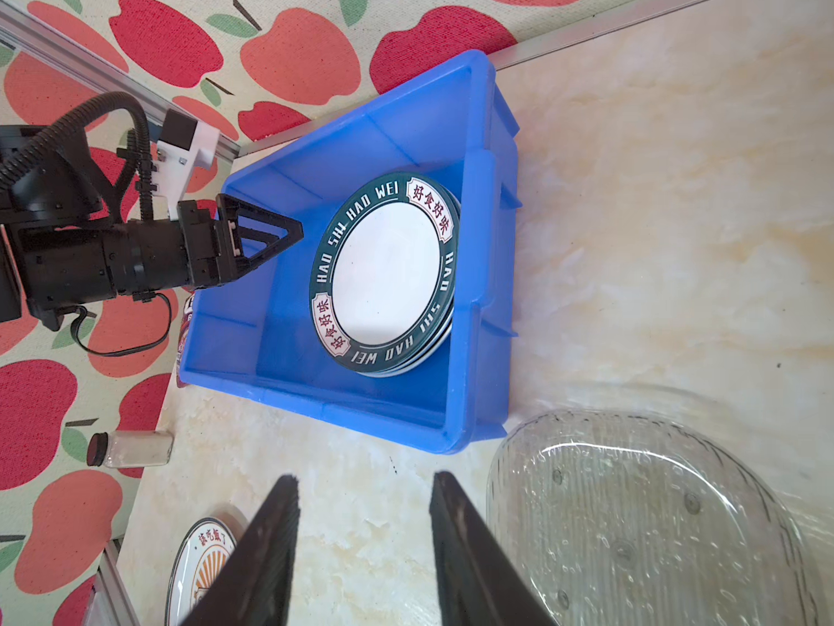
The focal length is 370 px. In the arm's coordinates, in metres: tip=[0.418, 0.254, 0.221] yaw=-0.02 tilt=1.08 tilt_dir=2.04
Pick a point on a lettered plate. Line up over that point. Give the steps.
Lettered plate: at (392, 274)
Going straight down, the gripper lands at: (573, 470)
Gap right in the image ≈ -0.118 m
Gap up in the image ≈ 0.159 m
Image right, in the arm's axes = (cos(yaw), sin(yaw)) = (cos(-0.02), sin(-0.02)) = (1.000, -0.020)
Image up, in the arm's axes = (-sin(yaw), cos(yaw)) = (0.020, 1.000)
Move = gap right × image right + gap up × image up = -0.118 × (1.000, -0.020) + 0.159 × (0.020, 1.000) = (-0.115, 0.161) m
New position = tip + move = (0.418, 0.254) + (-0.115, 0.161) = (0.303, 0.415) m
Length of the move = √((-0.115)² + 0.161²) = 0.198 m
Already lined up (within 0.02 m)? 0.198 ≥ 0.02, so no
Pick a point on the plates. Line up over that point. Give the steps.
Plates: at (402, 363)
Going straight down, the gripper lands at: (573, 470)
Gap right in the image ≈ -0.102 m
Gap up in the image ≈ 0.074 m
Image right, in the arm's axes = (cos(yaw), sin(yaw)) = (cos(-0.02), sin(-0.02)) = (1.000, -0.020)
Image up, in the arm's axes = (-sin(yaw), cos(yaw)) = (0.020, 1.000)
Move = gap right × image right + gap up × image up = -0.102 × (1.000, -0.020) + 0.074 × (0.020, 1.000) = (-0.101, 0.076) m
New position = tip + move = (0.418, 0.254) + (-0.101, 0.076) = (0.317, 0.330) m
Length of the move = √((-0.101)² + 0.076²) = 0.126 m
Already lined up (within 0.02 m)? 0.126 ≥ 0.02, so no
